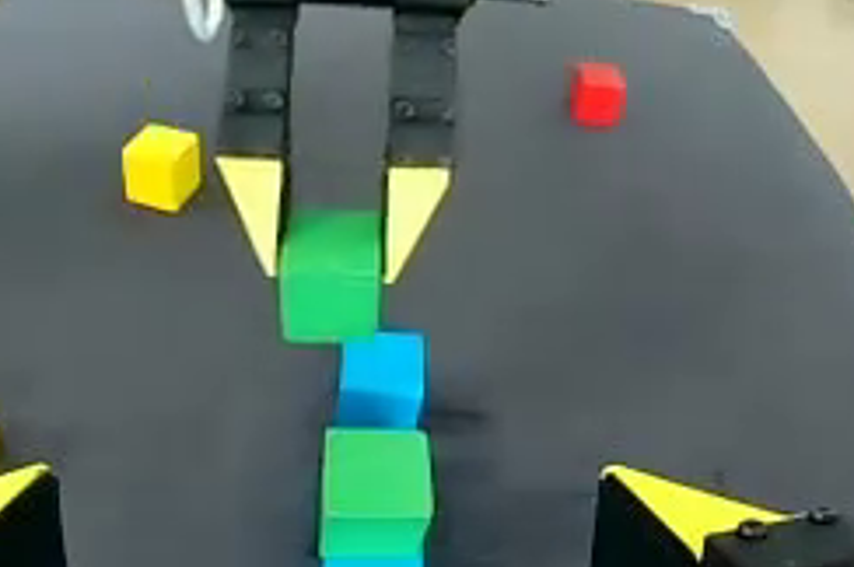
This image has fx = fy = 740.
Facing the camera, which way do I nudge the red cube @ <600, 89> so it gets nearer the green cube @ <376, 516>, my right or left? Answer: right
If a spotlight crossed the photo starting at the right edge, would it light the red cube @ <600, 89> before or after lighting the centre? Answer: before
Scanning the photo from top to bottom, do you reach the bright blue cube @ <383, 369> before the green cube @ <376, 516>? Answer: yes
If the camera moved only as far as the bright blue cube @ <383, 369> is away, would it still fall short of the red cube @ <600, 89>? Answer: yes
